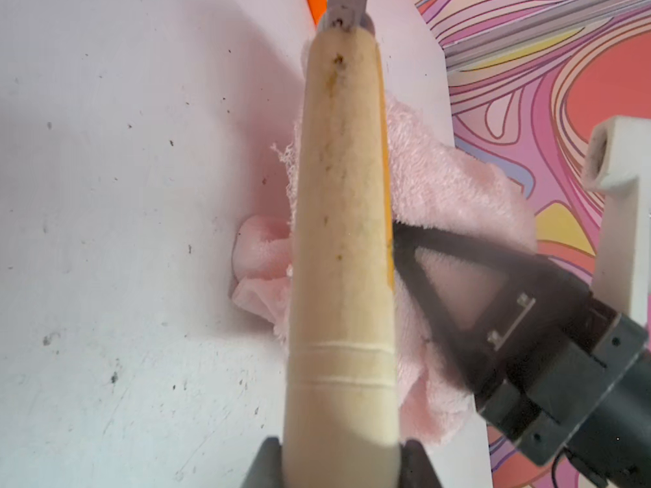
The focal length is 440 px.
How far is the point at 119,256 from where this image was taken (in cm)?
19.0

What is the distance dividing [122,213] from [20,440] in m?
0.086

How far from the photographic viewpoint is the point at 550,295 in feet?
0.612

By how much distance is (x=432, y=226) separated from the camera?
0.214m

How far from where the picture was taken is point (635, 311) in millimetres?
181

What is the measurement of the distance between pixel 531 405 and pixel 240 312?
0.494ft

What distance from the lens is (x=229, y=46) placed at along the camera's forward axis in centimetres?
26.5

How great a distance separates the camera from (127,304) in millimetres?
191

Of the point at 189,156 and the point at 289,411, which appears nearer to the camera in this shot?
the point at 289,411

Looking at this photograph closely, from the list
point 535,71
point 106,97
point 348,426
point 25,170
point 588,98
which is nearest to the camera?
point 348,426

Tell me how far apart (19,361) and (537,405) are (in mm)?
190

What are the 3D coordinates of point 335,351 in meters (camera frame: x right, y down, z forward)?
(0.002, 0.018, 0.082)

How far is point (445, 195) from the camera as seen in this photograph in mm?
211

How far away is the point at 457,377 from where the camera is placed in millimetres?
211

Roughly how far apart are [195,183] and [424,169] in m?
0.118

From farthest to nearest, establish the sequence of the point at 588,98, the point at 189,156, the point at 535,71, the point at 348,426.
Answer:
the point at 535,71
the point at 588,98
the point at 189,156
the point at 348,426

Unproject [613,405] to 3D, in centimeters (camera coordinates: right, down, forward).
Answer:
(12.0, 6.2, 18.4)

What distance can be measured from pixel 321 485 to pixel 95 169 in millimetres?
159

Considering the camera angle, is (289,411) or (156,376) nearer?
(289,411)

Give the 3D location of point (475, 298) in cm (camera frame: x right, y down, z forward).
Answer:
(7.3, 2.4, 21.1)

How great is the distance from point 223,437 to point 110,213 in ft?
0.391

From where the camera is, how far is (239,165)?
262mm

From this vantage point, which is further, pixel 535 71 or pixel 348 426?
pixel 535 71
